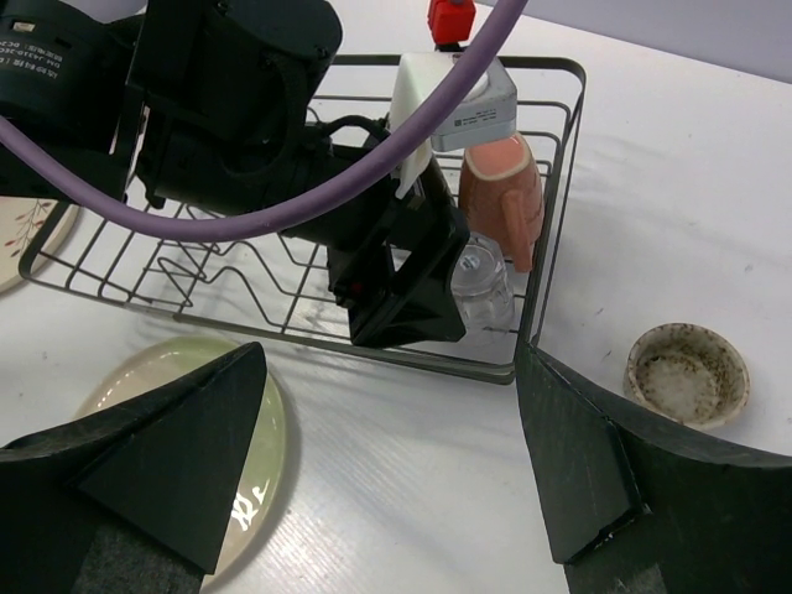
Along the gripper's pointing direction, the pink mug lies ahead of the fingertips by 19 cm.
The axial distance from the jaws to the rack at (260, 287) is 22 cm.
The left/right displacement of the rack relative to the tool tip is 13 cm left.
